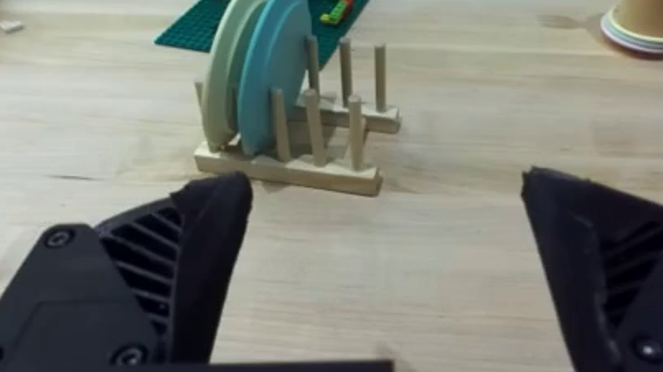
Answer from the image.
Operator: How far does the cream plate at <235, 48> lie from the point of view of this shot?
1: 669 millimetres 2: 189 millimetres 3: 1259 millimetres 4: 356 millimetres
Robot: 4
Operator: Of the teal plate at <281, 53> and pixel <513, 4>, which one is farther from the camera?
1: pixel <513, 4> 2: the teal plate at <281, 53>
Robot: 1
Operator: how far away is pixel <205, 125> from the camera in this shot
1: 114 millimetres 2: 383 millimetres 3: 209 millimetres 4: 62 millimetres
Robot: 2
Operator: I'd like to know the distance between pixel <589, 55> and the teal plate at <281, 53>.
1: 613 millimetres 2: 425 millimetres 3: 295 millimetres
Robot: 3
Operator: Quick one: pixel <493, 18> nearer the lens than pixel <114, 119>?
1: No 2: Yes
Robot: 1
